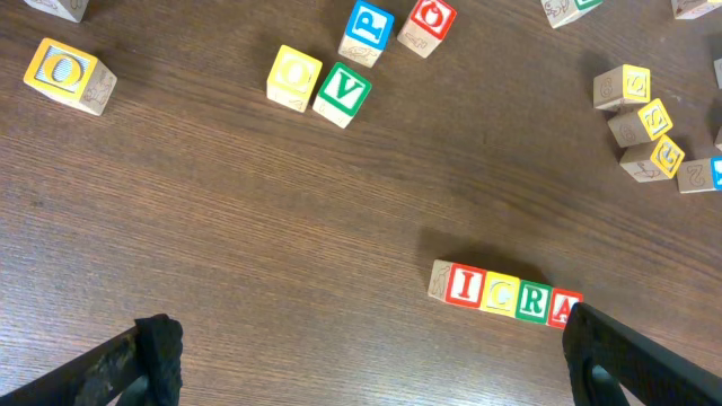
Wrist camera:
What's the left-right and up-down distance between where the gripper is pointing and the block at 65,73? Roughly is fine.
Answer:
left 7in, up 2in
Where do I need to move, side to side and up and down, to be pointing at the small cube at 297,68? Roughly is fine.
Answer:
left 2in, up 2in
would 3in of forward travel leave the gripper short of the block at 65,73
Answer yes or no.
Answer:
yes
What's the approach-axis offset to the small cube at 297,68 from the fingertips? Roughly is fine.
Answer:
around 8in
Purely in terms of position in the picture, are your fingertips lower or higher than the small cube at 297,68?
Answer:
lower
